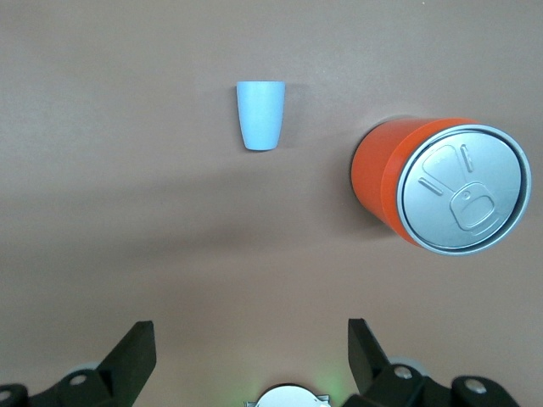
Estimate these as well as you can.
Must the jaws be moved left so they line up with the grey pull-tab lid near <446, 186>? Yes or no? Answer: no
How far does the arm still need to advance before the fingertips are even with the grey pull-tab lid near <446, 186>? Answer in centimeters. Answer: 23.9
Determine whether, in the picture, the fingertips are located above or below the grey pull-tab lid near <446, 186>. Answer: below
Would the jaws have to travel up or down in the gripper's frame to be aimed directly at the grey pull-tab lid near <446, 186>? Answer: up
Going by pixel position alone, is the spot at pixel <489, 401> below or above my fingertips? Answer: below
